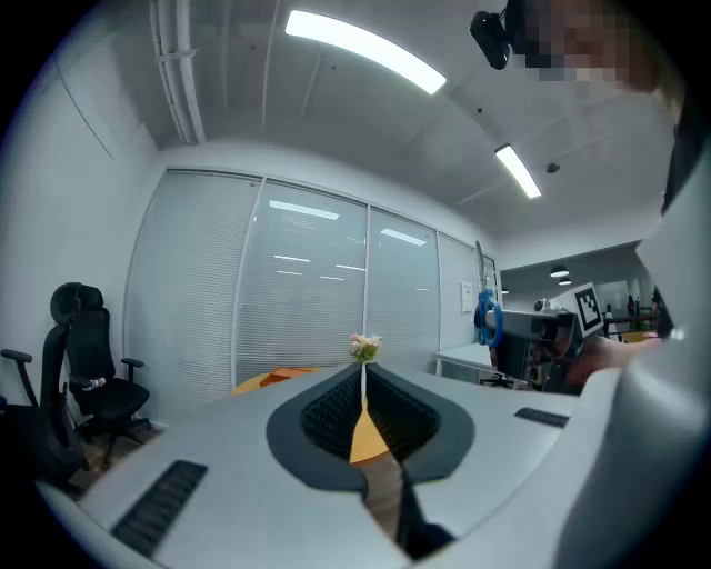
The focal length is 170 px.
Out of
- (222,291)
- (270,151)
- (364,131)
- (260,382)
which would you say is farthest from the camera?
(364,131)

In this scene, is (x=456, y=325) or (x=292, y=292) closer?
(x=292, y=292)

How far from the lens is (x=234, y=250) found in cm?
114.8

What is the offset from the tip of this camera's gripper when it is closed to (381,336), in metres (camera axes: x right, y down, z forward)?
(0.231, 0.467, 1.477)

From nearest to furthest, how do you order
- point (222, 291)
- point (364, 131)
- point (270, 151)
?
1. point (222, 291)
2. point (270, 151)
3. point (364, 131)

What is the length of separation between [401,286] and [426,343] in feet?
2.471

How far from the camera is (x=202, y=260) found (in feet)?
3.367

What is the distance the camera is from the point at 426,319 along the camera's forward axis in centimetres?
185.5

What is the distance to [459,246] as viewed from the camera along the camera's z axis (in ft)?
7.798

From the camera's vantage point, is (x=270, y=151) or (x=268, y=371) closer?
(x=268, y=371)

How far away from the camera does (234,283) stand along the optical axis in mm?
1123

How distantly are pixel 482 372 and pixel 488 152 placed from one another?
359.3cm

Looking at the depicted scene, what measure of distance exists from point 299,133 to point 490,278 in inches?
155.46

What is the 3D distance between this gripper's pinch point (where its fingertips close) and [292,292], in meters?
1.321

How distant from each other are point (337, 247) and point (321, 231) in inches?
7.98

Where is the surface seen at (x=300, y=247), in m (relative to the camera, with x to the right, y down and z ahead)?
(-0.489, -0.310, 1.389)

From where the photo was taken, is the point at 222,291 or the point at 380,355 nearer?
the point at 222,291

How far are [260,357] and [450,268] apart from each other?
8.027 ft

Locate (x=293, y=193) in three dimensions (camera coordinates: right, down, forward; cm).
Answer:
(-59.5, -84.0, 141.5)

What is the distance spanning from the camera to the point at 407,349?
1.693m

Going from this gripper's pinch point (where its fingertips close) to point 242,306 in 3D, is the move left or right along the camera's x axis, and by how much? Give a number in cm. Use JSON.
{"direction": "left", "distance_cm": 88.9}

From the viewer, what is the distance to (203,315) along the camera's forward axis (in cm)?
99.1

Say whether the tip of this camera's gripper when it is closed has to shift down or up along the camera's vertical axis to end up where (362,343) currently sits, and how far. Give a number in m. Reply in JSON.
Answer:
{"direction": "down", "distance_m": 0.226}

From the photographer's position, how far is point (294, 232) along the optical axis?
138.1cm

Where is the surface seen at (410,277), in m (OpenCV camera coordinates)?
(0.599, -0.065, 1.835)

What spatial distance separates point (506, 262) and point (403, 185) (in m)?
2.774

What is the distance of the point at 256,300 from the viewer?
46.90 inches
